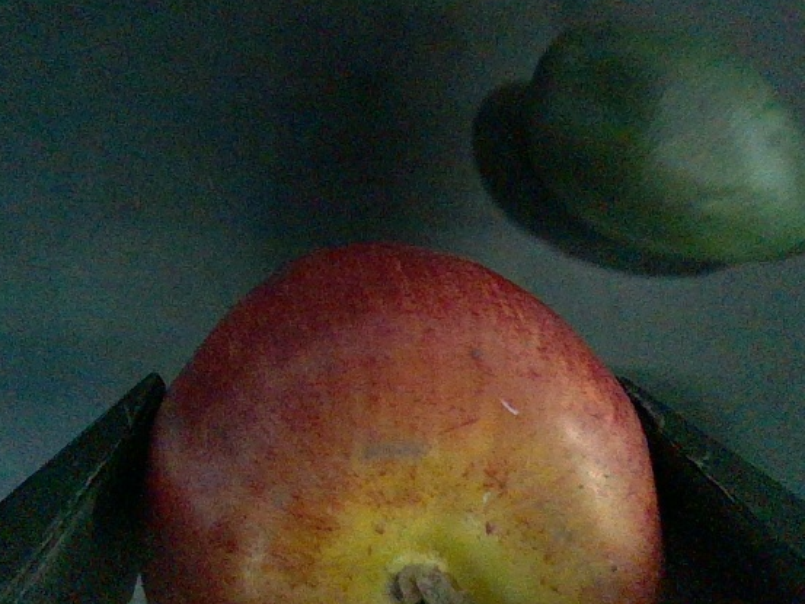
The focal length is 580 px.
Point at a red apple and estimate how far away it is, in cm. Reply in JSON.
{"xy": [405, 422], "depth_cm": 6.4}
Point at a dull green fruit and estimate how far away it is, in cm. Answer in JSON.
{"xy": [667, 147], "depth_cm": 16.4}
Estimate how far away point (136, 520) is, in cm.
8.1
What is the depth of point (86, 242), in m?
0.206
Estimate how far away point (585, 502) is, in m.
0.065
